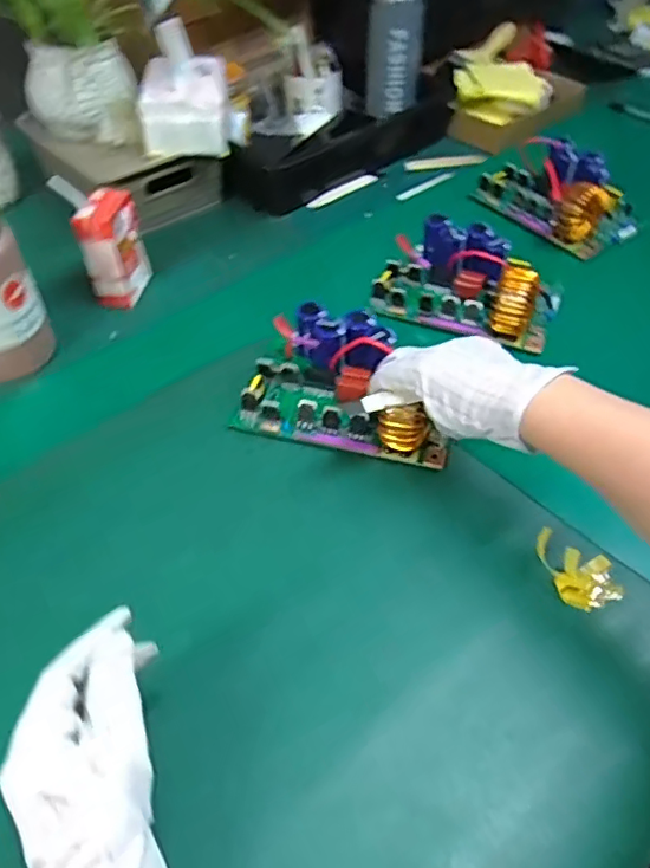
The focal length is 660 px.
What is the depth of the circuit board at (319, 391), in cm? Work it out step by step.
Endpoints: (236, 409), (448, 452)
True span ≈ 19.5 cm
Span in the image = sqrt((448 - 236)^2 + (452 - 409)^2) = 216 px
Distance = focal length * true span / span in the image = 660 * 19.5 / 216 = 59.6 cm
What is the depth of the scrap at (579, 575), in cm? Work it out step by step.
Endpoints: (546, 527), (591, 612)
True span ≈ 7.2 cm
Span in the image = sqrt((591 - 546)^2 + (612 - 527)^2) = 96 px
Distance = focal length * true span / span in the image = 660 * 7.2 / 96 = 49.5 cm
